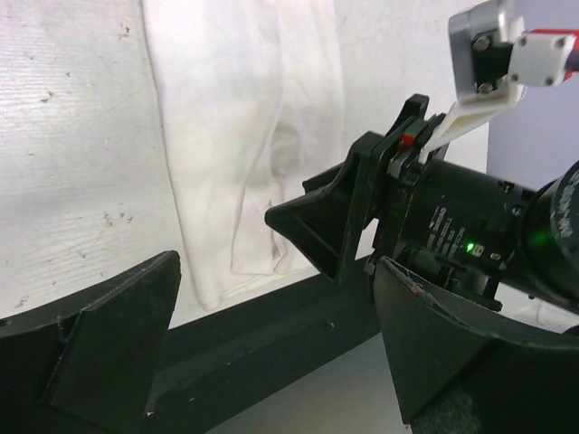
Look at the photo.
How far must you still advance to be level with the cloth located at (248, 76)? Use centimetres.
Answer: about 25.1 centimetres
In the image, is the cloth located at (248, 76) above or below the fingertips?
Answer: above
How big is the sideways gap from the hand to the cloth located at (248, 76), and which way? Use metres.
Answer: left by 0.038 metres
